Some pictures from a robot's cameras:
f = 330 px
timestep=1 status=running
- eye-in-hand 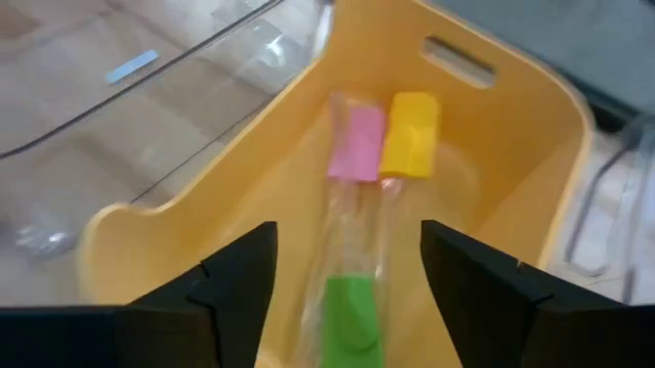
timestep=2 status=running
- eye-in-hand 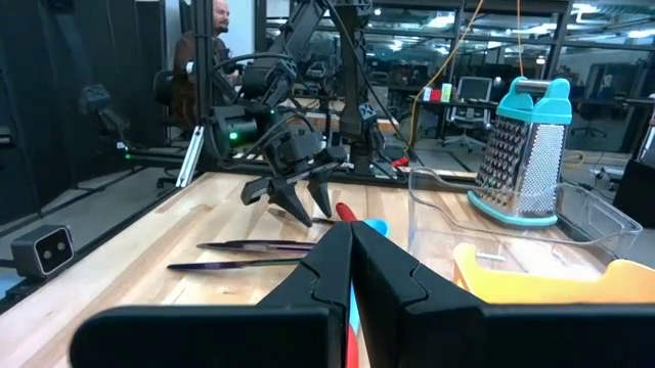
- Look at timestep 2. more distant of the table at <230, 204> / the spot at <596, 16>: The spot at <596, 16>.
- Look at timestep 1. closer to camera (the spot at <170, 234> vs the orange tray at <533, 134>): The spot at <170, 234>.
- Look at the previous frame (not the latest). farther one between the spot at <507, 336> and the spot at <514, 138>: The spot at <514, 138>.
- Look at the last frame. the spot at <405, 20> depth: 383.1 cm.
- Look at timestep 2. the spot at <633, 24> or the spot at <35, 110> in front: The spot at <35, 110>.
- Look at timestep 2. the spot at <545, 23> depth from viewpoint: 378.1 cm.
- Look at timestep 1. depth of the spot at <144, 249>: 13.7 cm.
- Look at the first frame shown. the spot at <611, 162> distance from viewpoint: 25.5 cm.
